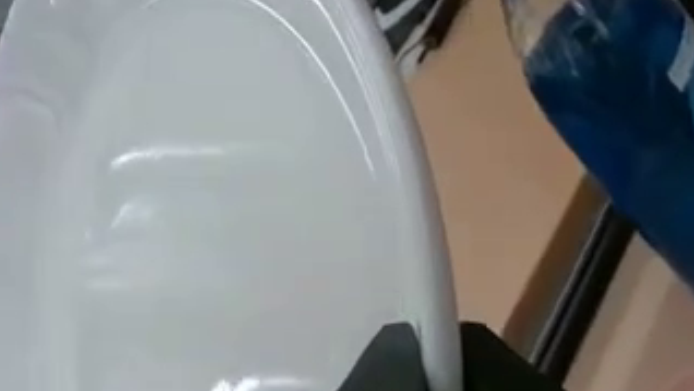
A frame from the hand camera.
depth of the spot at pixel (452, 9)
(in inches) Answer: 55.5 in
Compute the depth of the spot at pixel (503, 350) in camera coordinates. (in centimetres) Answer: 9.3 cm
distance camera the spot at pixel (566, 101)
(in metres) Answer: 0.378 m
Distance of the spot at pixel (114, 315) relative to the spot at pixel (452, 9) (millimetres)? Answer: 1311 mm
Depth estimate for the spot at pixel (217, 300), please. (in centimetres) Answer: 16.1 cm
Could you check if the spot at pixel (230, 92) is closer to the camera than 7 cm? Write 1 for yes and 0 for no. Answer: 0
